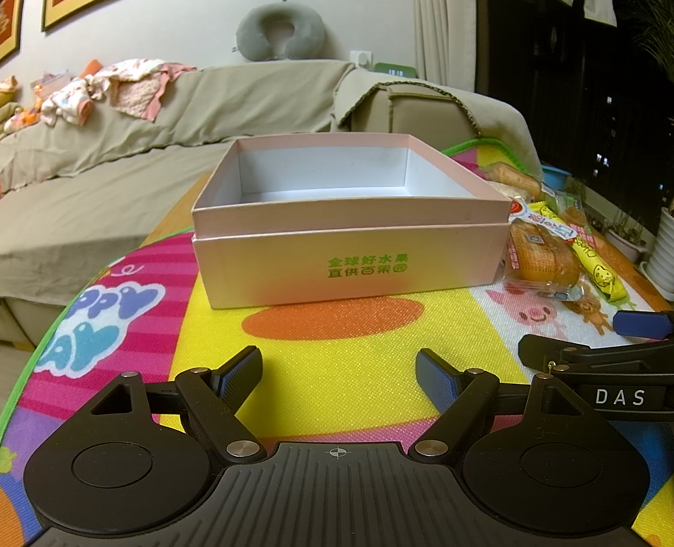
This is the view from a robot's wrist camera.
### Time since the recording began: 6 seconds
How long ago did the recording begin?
6 seconds ago

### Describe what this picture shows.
A black gripper faces an open box on a brightly patterned mat, with packaged snacks to the right and a covered sofa behind.

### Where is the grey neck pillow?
The grey neck pillow is on top of the sofa's backrest, against the wall.

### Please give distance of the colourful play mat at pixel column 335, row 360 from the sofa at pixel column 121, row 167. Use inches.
about 37.7in

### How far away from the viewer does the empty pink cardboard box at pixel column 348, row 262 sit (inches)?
about 7.3in

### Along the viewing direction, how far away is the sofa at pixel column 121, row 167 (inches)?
about 30.2in

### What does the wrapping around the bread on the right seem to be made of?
Clear plastic

